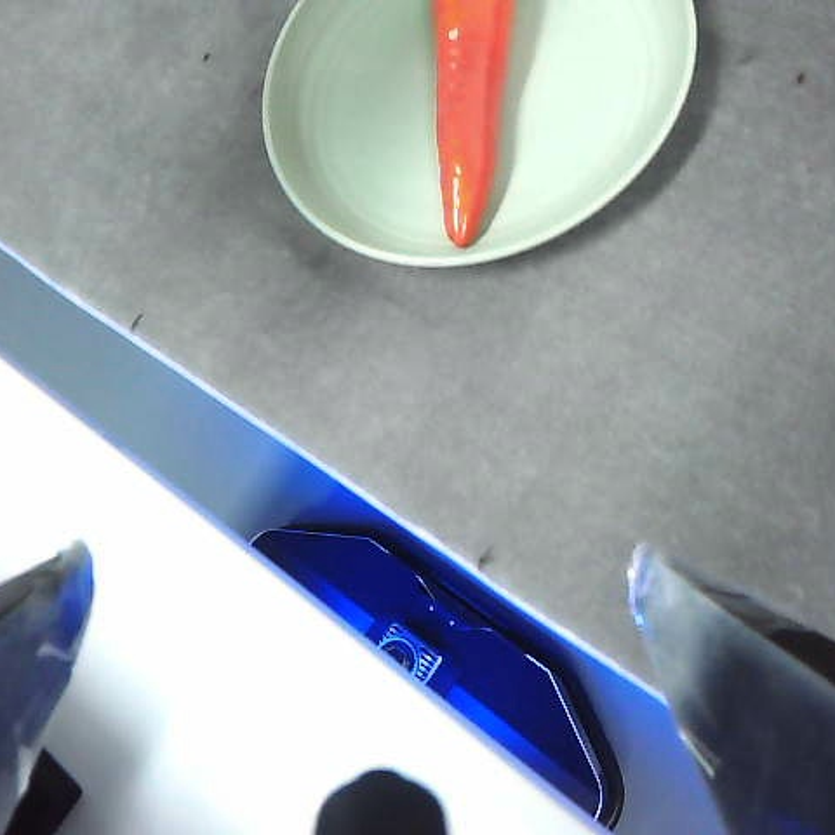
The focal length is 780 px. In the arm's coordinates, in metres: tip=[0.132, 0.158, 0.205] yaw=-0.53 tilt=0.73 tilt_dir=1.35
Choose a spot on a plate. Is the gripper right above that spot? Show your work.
Plate: pixel (355, 122)
Where the gripper would land: (497, 630)
Offset right in the image ≈ -0.060 m
Offset up in the image ≈ 0.248 m
Image right, in the arm's axes = (cos(yaw), sin(yaw)) = (cos(-0.53), sin(-0.53)) = (0.863, -0.506)
Image up, in the arm's axes = (-sin(yaw), cos(yaw)) = (0.506, 0.863)
Move = offset right · image right + offset up · image up = -0.060 · (0.863, -0.506) + 0.248 · (0.506, 0.863) = (0.074, 0.244) m
Goal = tip + move = (0.132, 0.158) + (0.074, 0.244) = (0.206, 0.402) m
Distance to move = √(0.074² + 0.244²) = 0.255 m
Lined up (within 0.02 m)? 0.255 ≥ 0.02, so no
